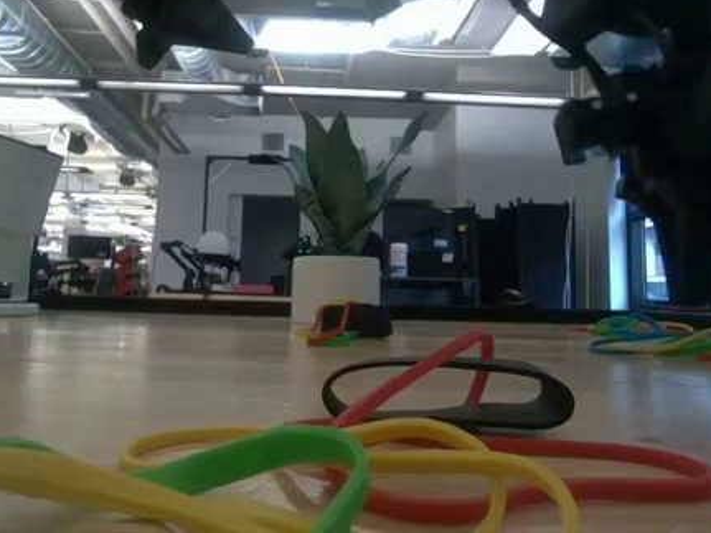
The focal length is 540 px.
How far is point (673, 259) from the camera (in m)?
0.335
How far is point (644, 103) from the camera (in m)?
0.299
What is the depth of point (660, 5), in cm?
30.0
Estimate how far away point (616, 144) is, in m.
0.341
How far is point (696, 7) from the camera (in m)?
0.314
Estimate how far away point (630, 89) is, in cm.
30.2
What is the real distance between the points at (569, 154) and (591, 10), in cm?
8.3
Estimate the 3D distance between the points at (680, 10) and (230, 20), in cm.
31.0
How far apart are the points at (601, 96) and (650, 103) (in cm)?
3.1
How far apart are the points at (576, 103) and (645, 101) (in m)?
0.036
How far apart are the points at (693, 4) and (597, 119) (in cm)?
9.4
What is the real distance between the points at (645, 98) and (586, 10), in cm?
6.2
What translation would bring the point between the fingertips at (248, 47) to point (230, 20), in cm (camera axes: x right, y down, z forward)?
-1.3, -1.7, -1.2
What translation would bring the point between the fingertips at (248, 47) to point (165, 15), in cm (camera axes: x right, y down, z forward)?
-6.1, -1.4, -2.9
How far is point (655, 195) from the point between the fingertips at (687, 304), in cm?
7.1
